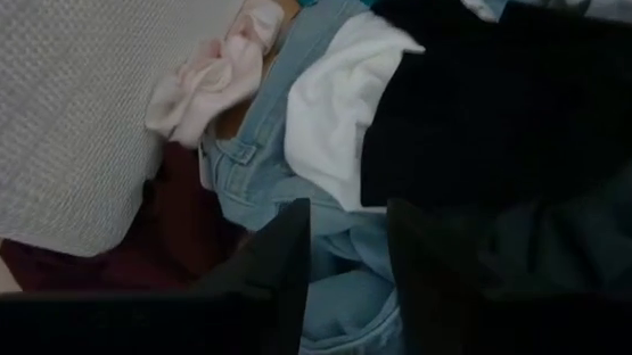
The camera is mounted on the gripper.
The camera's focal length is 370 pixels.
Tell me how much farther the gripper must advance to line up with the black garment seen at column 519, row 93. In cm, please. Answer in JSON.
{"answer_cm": 10.3}

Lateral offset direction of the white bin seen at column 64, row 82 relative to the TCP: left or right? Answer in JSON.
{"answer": "left"}

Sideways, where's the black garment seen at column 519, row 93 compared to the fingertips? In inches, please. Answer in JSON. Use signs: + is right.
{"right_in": 3.9}

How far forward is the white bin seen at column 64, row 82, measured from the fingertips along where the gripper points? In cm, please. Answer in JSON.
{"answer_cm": 6.8}

